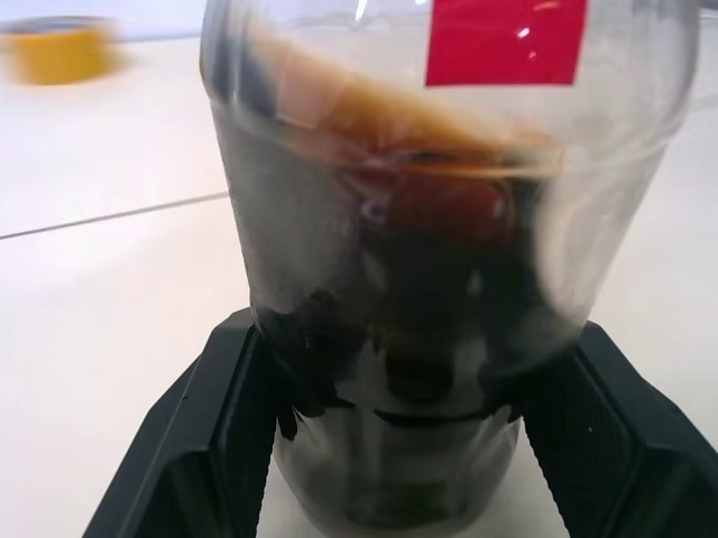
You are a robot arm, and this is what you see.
Input: What's the z-distance of the surface at column 505, row 421 from the camera in centimeters? Answer in a sentence.
Output: The depth is 7.0 cm.
Input: So how far away from us is the surface at column 549, row 378 in this picture in centimeters? Tell me briefly.
Output: Depth: 6.5 cm.
Input: Give the depth of the surface at column 288, row 316 relative to the camera. (Unit: centimeters) Answer in a sentence.
Output: The depth is 6.5 cm.
Input: Say the depth of the surface at column 307, row 373. (Unit: centimeters) Tell me briefly.
Output: 6.5 cm from the camera.
